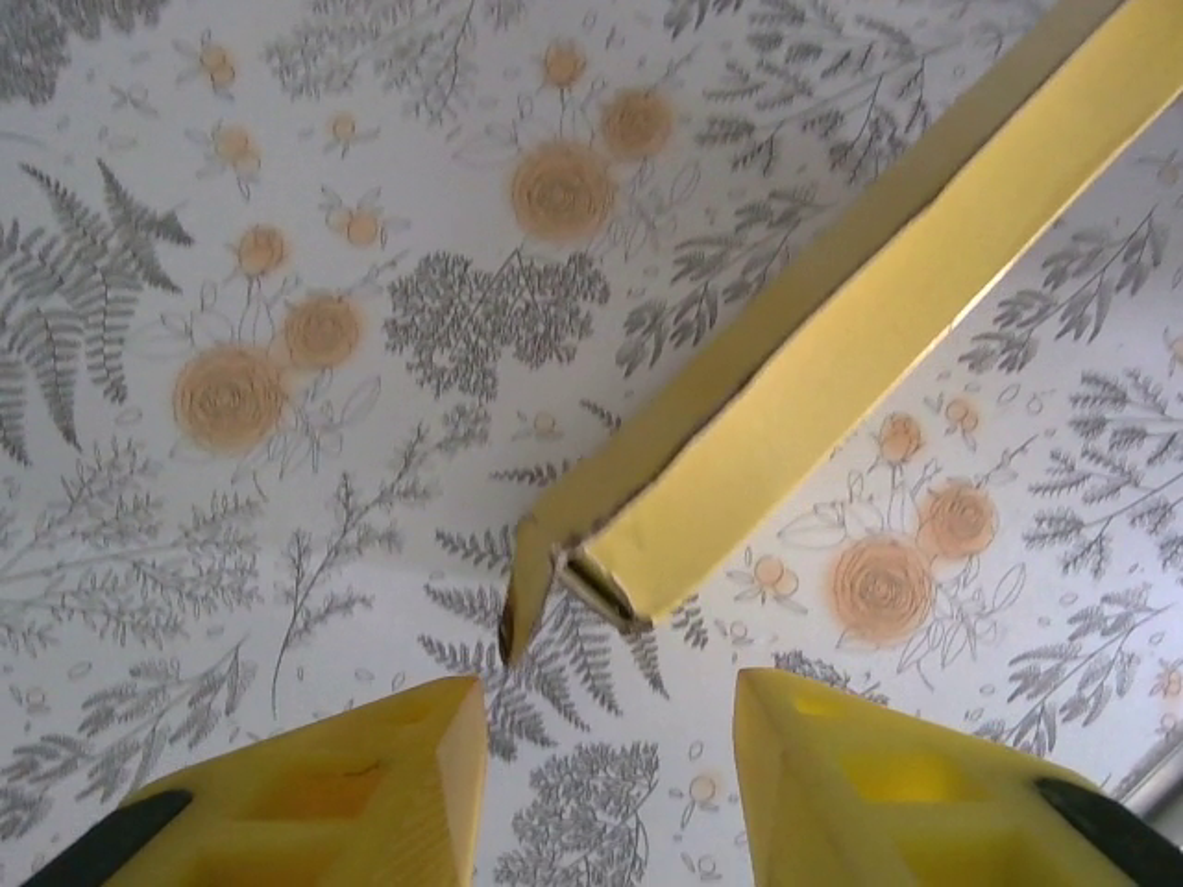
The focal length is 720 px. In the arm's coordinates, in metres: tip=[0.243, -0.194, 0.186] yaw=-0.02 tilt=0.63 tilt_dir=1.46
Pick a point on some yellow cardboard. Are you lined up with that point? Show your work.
Yellow cardboard: at (647, 516)
Where the gripper would land if lowered vertically: (578, 619)
Offset right in the picture ≈ 0.008 m
Offset up in the picture ≈ 0.027 m
Picture right, in the arm's axes = (cos(yaw), sin(yaw)) = (cos(-0.02), sin(-0.02)) = (1.000, -0.020)
Picture up, in the arm's axes = (-sin(yaw), cos(yaw)) = (0.020, 1.000)
Move = offset right × picture right + offset up × picture up = 0.008 × (1.000, -0.020) + 0.027 × (0.020, 1.000) = (0.009, 0.027) m
Target = tip + move = (0.243, -0.194) + (0.009, 0.027) = (0.252, -0.167) m
Length of the move = √(0.009² + 0.027²) = 0.028 m
Lined up (within 0.02 m)? 0.028 ≥ 0.02, so no
